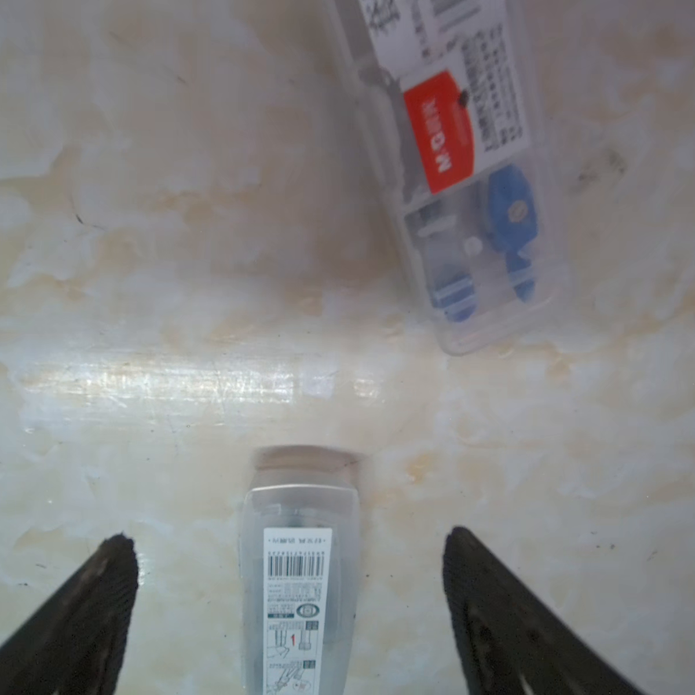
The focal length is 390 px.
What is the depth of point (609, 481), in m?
0.161
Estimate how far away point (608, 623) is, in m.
0.191
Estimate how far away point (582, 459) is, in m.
0.157
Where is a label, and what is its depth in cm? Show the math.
Pixel: (297, 548)
Edges: (264, 611), (325, 611)
Size in pixels = 325 - 264 = 61 px
True size ≈ 2.4 cm
Distance = focal length × true size / size in pixels = 390 × 2.4 / 61 = 15.3 cm
